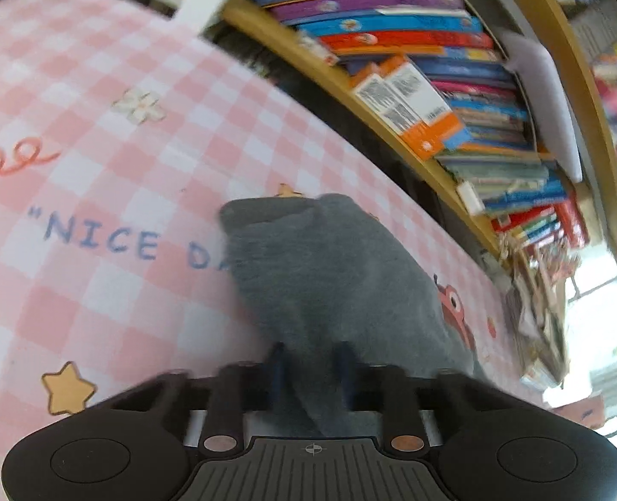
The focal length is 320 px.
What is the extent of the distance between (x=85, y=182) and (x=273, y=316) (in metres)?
0.126

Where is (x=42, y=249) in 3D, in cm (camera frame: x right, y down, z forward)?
(-12.5, -0.3, 11.2)

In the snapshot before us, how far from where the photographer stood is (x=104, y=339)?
118 millimetres

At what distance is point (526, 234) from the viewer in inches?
25.05

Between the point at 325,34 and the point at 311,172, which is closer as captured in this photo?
the point at 311,172

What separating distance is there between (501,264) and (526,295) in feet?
0.258

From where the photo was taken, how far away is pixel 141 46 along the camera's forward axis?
211 mm

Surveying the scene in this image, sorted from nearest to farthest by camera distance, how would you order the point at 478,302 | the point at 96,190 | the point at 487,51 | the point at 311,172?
the point at 96,190 → the point at 311,172 → the point at 487,51 → the point at 478,302

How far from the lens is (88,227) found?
0.134 m

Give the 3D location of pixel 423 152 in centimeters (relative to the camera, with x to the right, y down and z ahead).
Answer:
(15.6, -13.6, 40.2)

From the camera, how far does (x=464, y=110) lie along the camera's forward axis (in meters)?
0.392

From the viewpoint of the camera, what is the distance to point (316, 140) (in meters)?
0.319

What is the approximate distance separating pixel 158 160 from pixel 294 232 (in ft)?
0.326

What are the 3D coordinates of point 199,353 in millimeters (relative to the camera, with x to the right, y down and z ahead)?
(-54, 50, 146)

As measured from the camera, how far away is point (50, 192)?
0.407ft

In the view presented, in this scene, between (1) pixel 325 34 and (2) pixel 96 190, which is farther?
(1) pixel 325 34

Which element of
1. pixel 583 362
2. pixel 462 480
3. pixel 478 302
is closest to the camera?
pixel 462 480

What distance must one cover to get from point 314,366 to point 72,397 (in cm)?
11.5

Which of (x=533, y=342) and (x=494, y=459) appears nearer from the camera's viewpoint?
(x=494, y=459)

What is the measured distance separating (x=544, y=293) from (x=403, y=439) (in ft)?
1.910

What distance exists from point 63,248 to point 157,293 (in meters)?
0.055

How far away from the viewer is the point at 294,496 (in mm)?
43

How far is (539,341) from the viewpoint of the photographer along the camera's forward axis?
44.8 centimetres
